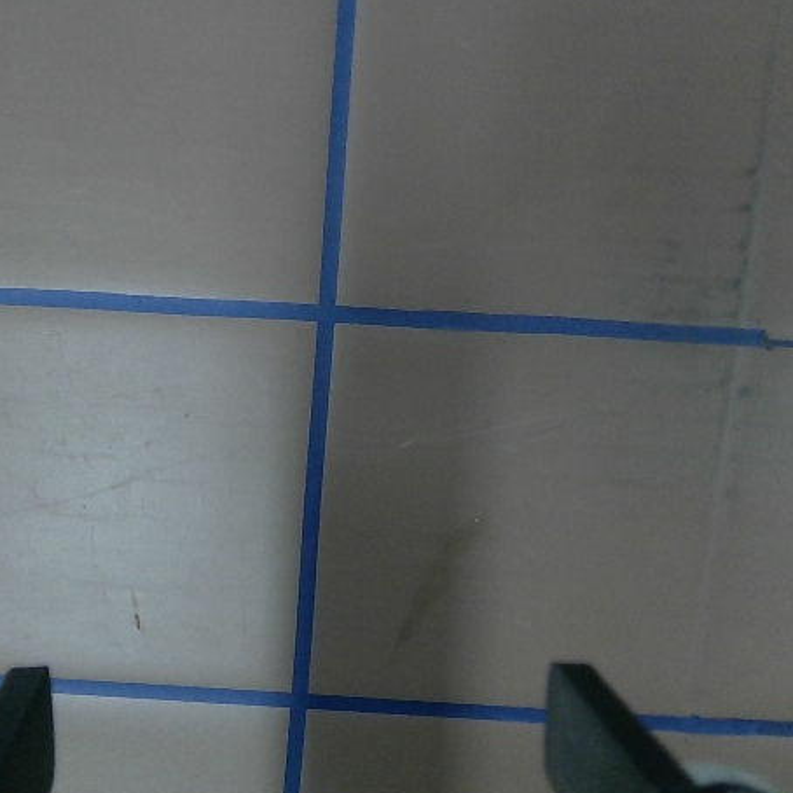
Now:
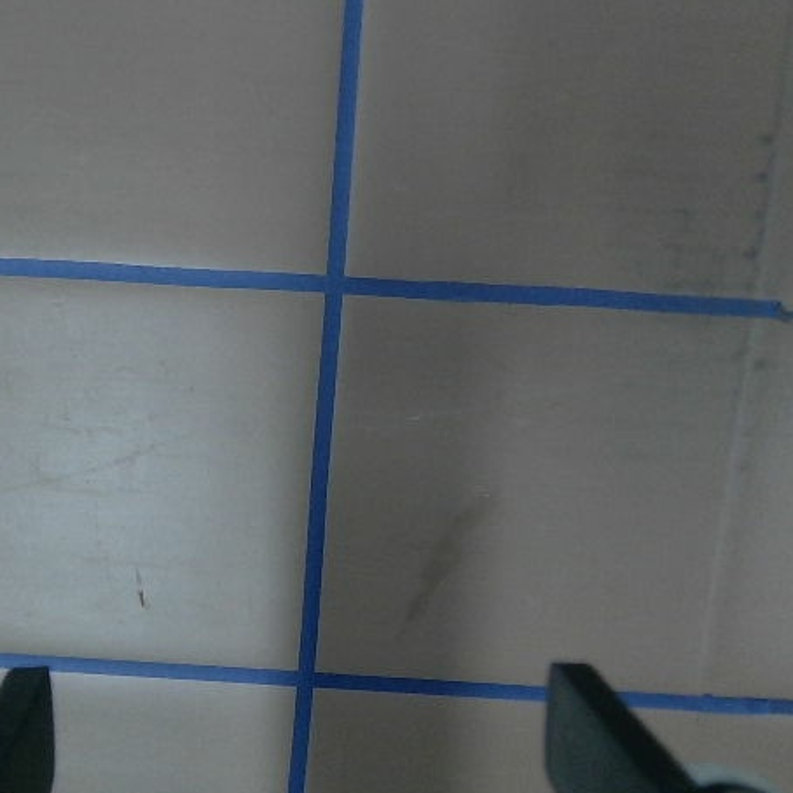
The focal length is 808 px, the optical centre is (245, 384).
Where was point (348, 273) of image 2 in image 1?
[340, 303]
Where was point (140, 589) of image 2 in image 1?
[136, 612]
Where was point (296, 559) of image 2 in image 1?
[289, 583]
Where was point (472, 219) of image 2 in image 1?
[462, 249]
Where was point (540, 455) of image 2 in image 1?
[529, 480]
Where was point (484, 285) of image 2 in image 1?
[474, 314]
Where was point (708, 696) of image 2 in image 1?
[696, 717]
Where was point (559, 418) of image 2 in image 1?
[548, 444]
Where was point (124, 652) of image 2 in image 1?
[121, 674]
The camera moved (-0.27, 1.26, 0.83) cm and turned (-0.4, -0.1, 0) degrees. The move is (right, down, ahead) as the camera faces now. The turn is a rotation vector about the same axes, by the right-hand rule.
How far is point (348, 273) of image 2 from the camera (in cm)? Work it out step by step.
Same point in image 1: (340, 303)
Lens distortion: small
Without the rotation = (340, 303) rotated by (0.4, 0.1, 0) degrees = (341, 297)
Shift in y = 297 - 273 = 24 px
Pixels from centre = 297 - 384 = -87 px
Depth = (focal length * move down - pixels from centre * move ahead) / shift = (808 * 1.26 - (-87) * 0.83) / 24 = (1018.08 - (-72.21)) / 24 = 1090.29 / 24 = 45.4 cm
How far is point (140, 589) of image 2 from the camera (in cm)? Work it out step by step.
Same point in image 1: (136, 612)
Lens distortion: small
Without the rotation = (136, 612) rotated by (0.4, 0.1, 0) degrees = (138, 606)
Shift in y = 606 - 589 = 17 px
Pixels from centre = 606 - 384 = 222 px
Depth = (focal length * move down - pixels from centre * move ahead) / shift = (808 * 1.26 - 222 * 0.83) / 17 = (1018.08 - 184.26) / 17 = 833.82 / 17 = 49.0 cm
